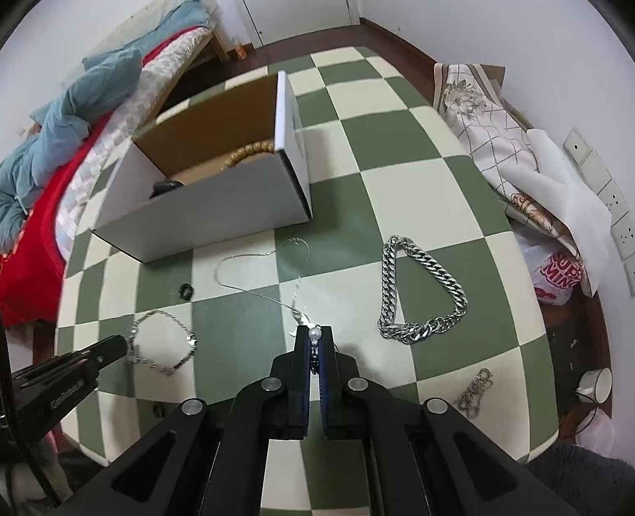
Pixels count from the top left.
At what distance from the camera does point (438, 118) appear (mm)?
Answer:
214 millimeters
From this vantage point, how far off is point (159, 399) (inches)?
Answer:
6.1 inches
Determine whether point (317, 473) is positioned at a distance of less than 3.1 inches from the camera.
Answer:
no
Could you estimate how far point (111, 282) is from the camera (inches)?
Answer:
8.7 inches
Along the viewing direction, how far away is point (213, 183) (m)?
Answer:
0.140 meters
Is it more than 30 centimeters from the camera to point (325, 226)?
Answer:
no
